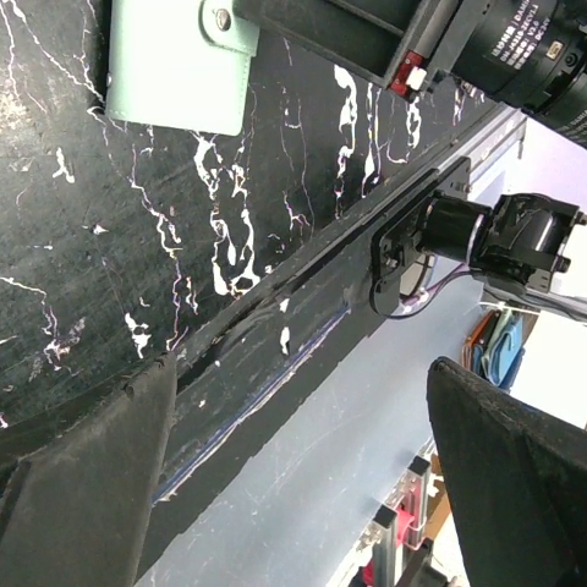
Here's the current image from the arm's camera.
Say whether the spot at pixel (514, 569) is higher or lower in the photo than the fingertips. lower
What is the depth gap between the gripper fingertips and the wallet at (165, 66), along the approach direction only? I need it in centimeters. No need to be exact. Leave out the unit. 15
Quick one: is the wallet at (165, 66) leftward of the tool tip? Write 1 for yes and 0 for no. 1
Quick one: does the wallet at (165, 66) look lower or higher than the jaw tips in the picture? higher
